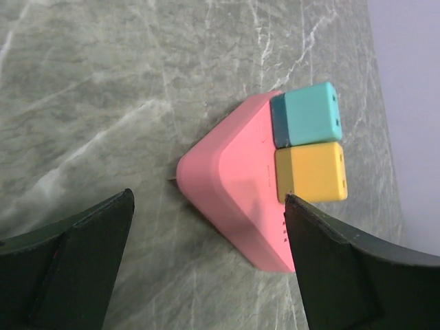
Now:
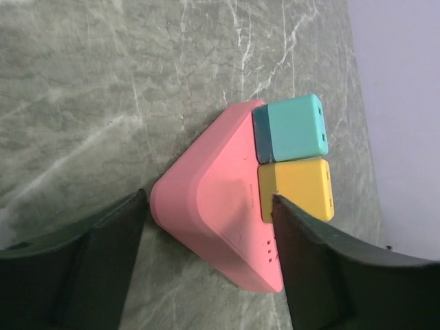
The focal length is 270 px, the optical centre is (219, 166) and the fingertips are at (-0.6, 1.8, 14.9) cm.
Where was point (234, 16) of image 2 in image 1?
[255, 15]
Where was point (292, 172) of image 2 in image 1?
[307, 155]
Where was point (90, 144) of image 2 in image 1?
[126, 121]
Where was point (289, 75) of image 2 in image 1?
[307, 73]
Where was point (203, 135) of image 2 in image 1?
[224, 120]
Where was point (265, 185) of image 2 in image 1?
[282, 168]
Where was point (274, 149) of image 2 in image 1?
[290, 134]
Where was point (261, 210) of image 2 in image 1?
[277, 190]
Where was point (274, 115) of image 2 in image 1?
[291, 102]
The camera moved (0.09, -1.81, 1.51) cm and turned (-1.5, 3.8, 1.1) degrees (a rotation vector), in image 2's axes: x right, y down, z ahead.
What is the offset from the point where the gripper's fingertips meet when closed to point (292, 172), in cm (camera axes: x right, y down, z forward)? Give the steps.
In image 1: (307, 155)
Lens distortion: small
Corrected for the turn = (307, 155) rotated by (1.5, -3.8, -1.1) degrees = (287, 147)
Parallax in y = 147 - 172 = -25 px
Pixels from centre = 147 - 166 = -19 px
Depth = (focal length × move down - pixels from centre × move ahead) / parallax = (270 × (-1.81) - (-19) × 1.51) / (-25) = (-488.7 - (-28.69)) / (-25) = -460.01 / (-25) = 18.4 cm
Right of the camera = (x - centre x) × depth / focal length = (292 - 219) × 18.4 / 270 = 5.0 cm
Down from the camera = (y - centre y) × depth / focal length = (172 - 166) × 18.4 / 270 = 0.4 cm
From the fingertips = (right, down, depth) - fingertips = (5.0, 0.4, 18.4) - (-0.6, 1.8, 14.9) = (5.6, -1.4, 3.5) cm
Between the fingers? no
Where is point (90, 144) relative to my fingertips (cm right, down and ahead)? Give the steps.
In image 1: (126, 121)
Lens distortion: small
Corrected for the turn = (126, 121) rotated by (1.5, -3.8, -1.1) degrees = (104, 114)
Parallax in y = 114 - 144 = -30 px
Pixels from centre = 114 - 166 = -52 px
Depth = (focal length × move down - pixels from centre × move ahead) / parallax = (270 × (-1.81) - (-52) × 1.51) / (-30) = (-488.7 - (-78.52)) / (-30) = -410.18 / (-30) = 13.7 cm
Right of the camera = (x - centre x) × depth / focal length = (90 - 219) × 13.7 / 270 = -6.5 cm
Down from the camera = (y - centre y) × depth / focal length = (144 - 166) × 13.7 / 270 = -1.1 cm
From the fingertips = (right, down, depth) - fingertips = (-6.5, -1.1, 13.7) - (-0.6, 1.8, 14.9) = (-5.9, -2.9, -1.2) cm
Between the fingers? no
